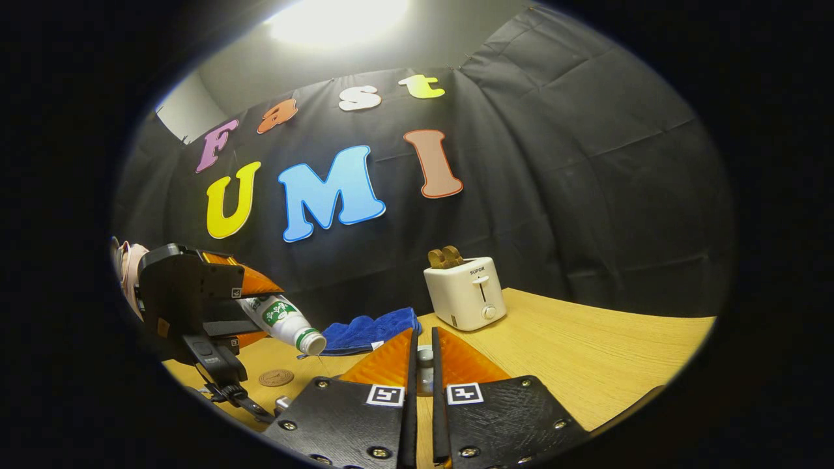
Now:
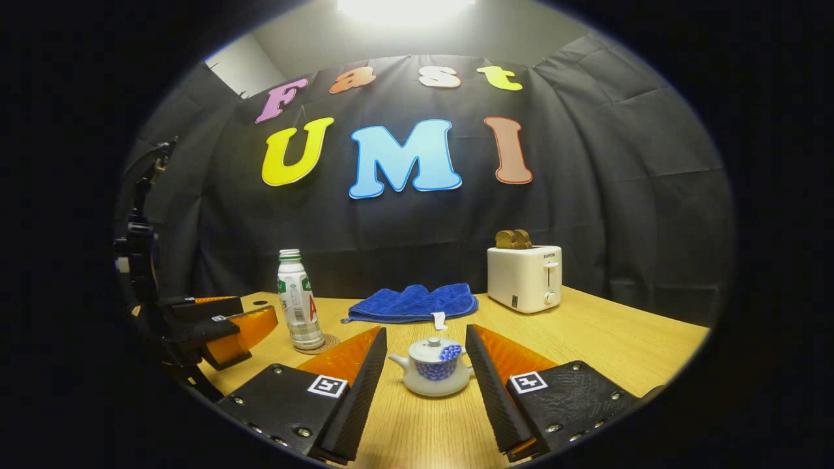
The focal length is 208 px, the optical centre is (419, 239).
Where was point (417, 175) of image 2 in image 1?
[342, 209]
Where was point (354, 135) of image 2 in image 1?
[281, 177]
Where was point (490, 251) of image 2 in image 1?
[425, 273]
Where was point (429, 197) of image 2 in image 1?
[358, 229]
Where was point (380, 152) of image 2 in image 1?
[305, 192]
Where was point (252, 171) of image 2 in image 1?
[199, 225]
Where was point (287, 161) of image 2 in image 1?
[226, 213]
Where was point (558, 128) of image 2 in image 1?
[484, 128]
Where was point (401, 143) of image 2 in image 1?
[323, 179]
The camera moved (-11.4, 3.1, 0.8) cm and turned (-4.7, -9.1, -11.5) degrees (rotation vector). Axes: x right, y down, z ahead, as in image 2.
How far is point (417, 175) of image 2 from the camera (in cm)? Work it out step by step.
Match in image 1: (342, 209)
Lens distortion: too large to triangulate
Depth by eye ≈ 67.7 cm
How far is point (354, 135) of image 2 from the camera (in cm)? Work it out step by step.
Match in image 1: (281, 177)
Lens distortion: too large to triangulate
Depth by eye ≈ 68.8 cm
